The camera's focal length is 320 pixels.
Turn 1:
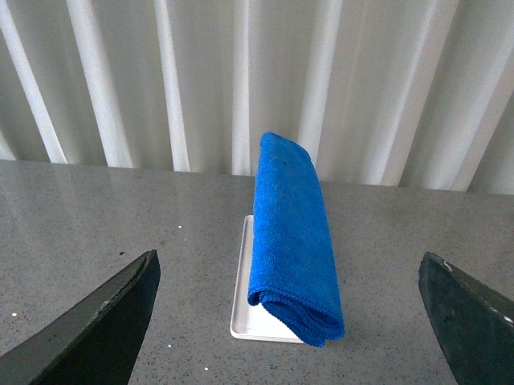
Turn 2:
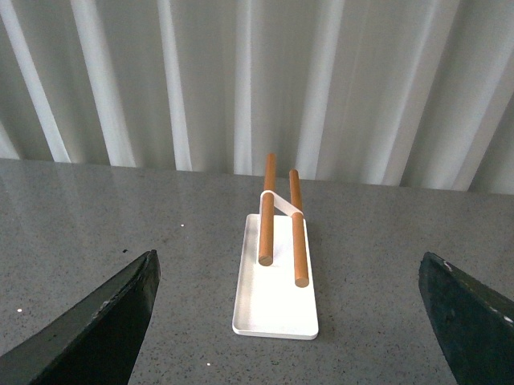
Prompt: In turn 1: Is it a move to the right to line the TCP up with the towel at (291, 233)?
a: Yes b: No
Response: a

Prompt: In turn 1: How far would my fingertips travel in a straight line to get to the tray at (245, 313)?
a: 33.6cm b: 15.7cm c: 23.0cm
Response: a

